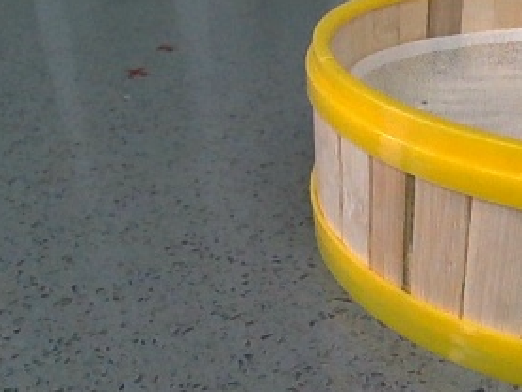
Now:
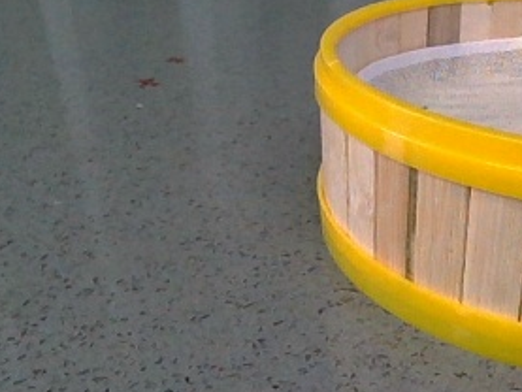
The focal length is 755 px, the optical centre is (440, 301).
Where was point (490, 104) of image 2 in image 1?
[493, 99]
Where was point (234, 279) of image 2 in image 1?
[221, 288]
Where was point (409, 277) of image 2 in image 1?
[406, 290]
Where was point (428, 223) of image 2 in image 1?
[426, 233]
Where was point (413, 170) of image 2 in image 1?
[410, 176]
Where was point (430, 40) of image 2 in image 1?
[430, 31]
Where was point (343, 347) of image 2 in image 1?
[336, 364]
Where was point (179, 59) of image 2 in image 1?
[171, 47]
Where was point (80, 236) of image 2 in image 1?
[59, 239]
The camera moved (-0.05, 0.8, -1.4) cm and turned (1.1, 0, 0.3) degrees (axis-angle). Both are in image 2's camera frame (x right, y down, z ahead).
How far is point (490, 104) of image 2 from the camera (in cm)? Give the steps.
In image 1: (493, 99)
Lens distortion: small
Without the rotation = (493, 99) rotated by (-1.1, 0, -0.3) degrees = (492, 114)
Disparity in y = 114 - 104 = 10 px
Pixels from centre = 114 - 301 = -187 px
Depth = (focal length × move down - pixels from centre × move ahead) / disparity = (755 × 0.8 - (-187) × (-1.4)) / 10 = (604 - 261.8) / 10 = 342.2 / 10 = 34.2 cm
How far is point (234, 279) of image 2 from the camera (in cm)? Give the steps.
In image 1: (221, 288)
Lens distortion: small
Without the rotation = (221, 288) rotated by (-1.1, 0, -0.3) degrees = (221, 304)
Disparity in y = 304 - 279 = 25 px
Pixels from centre = 304 - 301 = 3 px
Depth = (focal length × move down - pixels from centre × move ahead) / disparity = (755 × 0.8 - 3 × (-1.4)) / 25 = (604 - (-4.2)) / 25 = 608.2 / 25 = 24.3 cm
